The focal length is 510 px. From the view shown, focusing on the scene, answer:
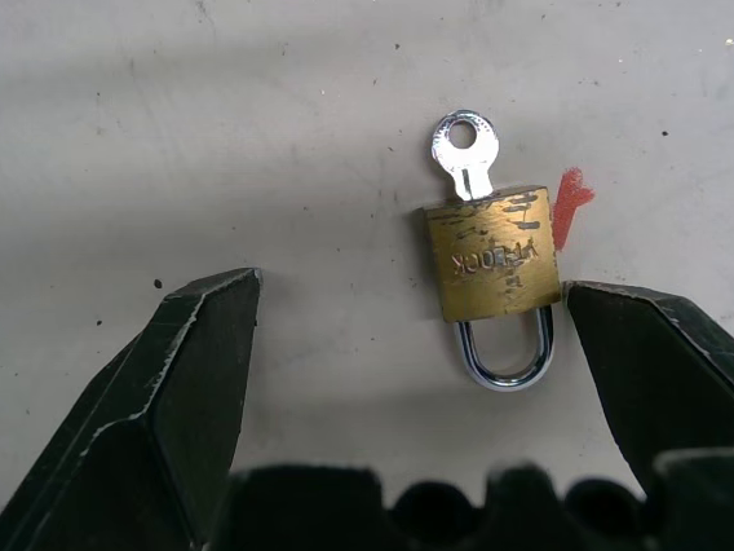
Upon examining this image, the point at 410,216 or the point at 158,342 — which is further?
the point at 410,216

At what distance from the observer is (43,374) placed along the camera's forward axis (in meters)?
0.11

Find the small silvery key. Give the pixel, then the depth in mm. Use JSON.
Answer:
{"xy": [465, 154], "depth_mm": 102}

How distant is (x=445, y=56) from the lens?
0.10 metres

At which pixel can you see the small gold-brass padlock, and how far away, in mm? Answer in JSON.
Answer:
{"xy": [494, 254], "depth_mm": 96}

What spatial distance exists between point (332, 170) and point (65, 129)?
5.7 centimetres

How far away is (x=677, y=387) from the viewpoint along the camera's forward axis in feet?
0.23

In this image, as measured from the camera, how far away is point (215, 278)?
0.10 m

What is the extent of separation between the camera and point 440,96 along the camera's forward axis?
104mm

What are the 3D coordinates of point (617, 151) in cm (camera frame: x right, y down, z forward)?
(5.3, -2.6, 10.5)

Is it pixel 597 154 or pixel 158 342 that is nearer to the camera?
pixel 158 342

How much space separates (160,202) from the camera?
10.8cm

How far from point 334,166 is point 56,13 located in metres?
0.07

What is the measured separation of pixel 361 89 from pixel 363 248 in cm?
3.3

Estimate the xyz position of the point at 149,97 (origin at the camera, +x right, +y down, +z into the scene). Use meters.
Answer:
(-0.045, -0.037, 0.105)

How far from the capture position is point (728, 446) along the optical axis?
0.204ft

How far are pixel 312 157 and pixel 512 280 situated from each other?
0.05 meters

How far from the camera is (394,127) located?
105 millimetres
